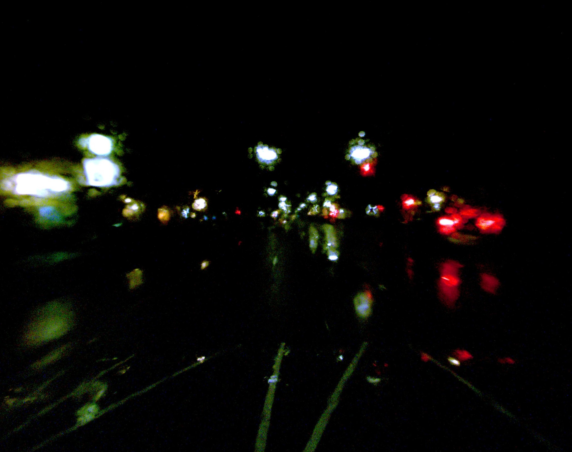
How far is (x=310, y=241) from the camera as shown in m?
16.0

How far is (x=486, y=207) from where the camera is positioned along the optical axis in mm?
22195

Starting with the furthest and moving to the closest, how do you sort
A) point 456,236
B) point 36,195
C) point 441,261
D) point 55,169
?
point 55,169 > point 36,195 > point 456,236 > point 441,261

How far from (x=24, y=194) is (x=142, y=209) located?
9.18 metres

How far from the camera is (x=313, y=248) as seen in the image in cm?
1284

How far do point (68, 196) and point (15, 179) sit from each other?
2.55 meters

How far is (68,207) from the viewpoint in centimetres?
1457

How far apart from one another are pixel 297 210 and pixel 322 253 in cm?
2589

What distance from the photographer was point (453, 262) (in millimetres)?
9494

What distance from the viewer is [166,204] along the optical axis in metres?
23.0

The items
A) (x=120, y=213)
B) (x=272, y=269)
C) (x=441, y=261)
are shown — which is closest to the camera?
(x=272, y=269)

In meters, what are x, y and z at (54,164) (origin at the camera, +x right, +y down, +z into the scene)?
(-11.10, -2.96, 11.67)

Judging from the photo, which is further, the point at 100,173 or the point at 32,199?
the point at 32,199

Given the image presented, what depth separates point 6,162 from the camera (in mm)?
10372

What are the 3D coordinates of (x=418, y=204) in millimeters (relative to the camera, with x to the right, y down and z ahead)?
(34949, -5699, 64641)

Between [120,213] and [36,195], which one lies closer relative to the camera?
[36,195]

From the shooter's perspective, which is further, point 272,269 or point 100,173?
point 100,173

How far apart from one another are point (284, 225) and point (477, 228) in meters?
28.3

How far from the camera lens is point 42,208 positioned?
45.6 feet

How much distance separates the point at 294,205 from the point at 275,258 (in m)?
26.9

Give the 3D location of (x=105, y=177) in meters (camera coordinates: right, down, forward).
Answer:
(-7.44, -2.01, 10.05)

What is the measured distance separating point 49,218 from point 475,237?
21.6m

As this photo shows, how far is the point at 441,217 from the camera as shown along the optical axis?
10457 mm
